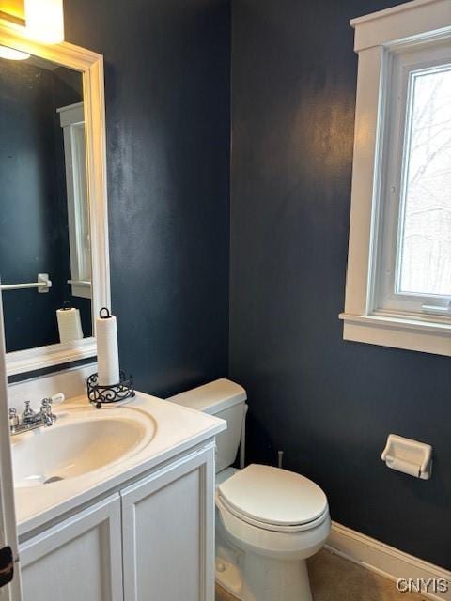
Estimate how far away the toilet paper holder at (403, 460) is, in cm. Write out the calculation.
Edges: (382, 451), (432, 465)
Real size ≈ 19.9 cm
Apparent size = √((432 − 382)² + (465 − 451)²) = 52 px
Focal length ≈ 450 px
Depth = focal length × real size ÷ apparent size = 450 × 19.9 ÷ 52 = 172.2 cm
